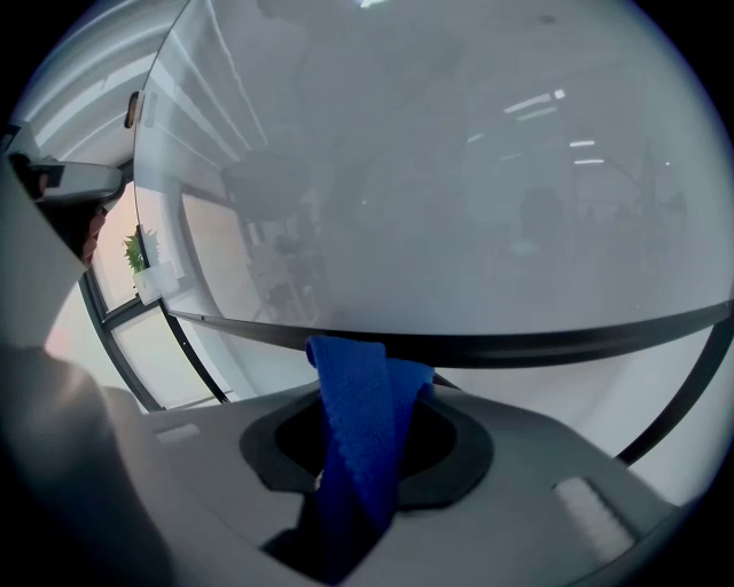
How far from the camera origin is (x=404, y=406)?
8.0cm

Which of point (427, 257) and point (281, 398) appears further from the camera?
point (427, 257)

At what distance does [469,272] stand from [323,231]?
0.334 feet

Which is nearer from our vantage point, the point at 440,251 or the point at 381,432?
the point at 381,432

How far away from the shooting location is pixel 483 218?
0.083 m

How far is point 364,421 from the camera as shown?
6.7cm

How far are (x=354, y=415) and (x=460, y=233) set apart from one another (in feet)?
0.363

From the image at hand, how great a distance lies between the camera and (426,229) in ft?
0.321

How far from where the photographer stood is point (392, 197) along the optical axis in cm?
9.8

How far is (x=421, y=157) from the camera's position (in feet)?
0.272

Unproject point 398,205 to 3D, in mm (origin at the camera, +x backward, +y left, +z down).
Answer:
(-98, -19, -53)

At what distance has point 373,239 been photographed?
0.360ft

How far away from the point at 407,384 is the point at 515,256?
0.316 feet

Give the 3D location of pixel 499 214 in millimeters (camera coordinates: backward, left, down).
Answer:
(-79, -73, -43)

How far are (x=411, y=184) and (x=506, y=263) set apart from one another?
0.243ft

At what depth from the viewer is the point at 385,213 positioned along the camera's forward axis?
102 mm

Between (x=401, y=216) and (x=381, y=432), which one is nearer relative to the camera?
(x=381, y=432)
